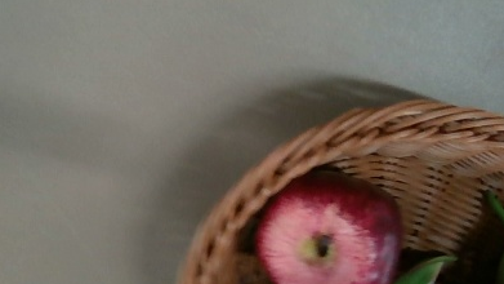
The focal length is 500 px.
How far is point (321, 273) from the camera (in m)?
0.243
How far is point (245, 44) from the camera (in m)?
0.296
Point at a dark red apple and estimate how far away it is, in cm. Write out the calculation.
Pixel: (330, 234)
Edges: (261, 222), (394, 267)
Apparent span = sqrt((394 - 261)^2 + (267 - 222)^2) = 140 px
Physical span ≈ 6.7 cm
Depth = focal length * physical span / apparent span = 500 * 6.7 / 140 = 23.9 cm
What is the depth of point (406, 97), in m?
0.304
